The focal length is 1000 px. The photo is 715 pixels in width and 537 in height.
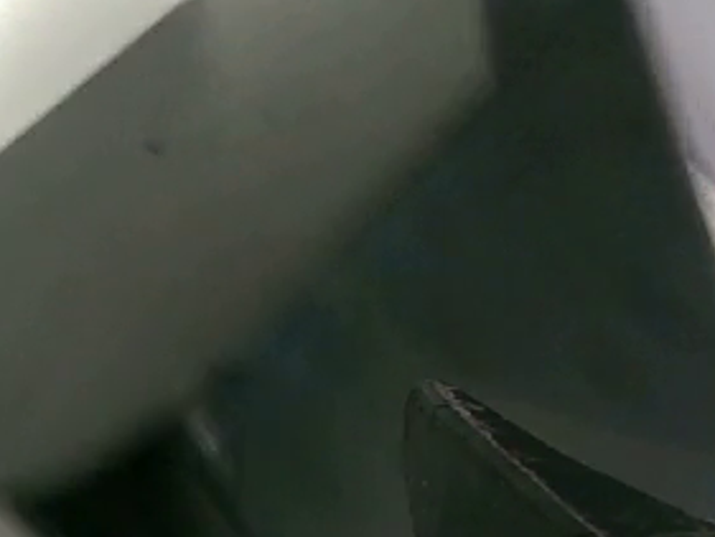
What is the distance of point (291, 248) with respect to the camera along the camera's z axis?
0.645 ft

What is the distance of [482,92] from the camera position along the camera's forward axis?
21.5 cm

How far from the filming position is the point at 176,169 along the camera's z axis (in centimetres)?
24.9

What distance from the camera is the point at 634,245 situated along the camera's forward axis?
0.250 m

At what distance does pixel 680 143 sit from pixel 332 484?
4.89 inches

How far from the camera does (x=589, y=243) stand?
23.9 centimetres

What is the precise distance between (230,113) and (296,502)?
4.37 inches

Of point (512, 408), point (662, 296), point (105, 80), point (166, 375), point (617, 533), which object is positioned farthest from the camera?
point (105, 80)

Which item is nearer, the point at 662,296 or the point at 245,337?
the point at 245,337

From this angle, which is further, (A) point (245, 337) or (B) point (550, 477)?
(A) point (245, 337)

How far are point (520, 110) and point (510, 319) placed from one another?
4.4cm

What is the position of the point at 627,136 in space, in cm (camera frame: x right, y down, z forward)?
(6.0, -3.0, 24.3)

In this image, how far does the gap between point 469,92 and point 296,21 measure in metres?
0.090

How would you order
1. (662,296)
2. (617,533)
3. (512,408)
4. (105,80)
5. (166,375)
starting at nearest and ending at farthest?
1. (617,533)
2. (166,375)
3. (512,408)
4. (662,296)
5. (105,80)

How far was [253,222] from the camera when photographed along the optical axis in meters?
0.211

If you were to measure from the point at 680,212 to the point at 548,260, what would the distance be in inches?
1.90

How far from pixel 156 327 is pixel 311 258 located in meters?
0.034

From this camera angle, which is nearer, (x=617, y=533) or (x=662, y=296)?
(x=617, y=533)

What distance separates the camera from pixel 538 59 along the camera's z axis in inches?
8.80

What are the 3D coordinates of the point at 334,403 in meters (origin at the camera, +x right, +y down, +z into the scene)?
(-0.005, 0.026, 0.195)

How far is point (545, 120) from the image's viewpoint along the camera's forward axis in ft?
0.743

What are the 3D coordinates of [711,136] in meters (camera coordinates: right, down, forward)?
(0.195, -0.074, 0.611)

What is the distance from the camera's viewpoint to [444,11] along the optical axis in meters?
0.244
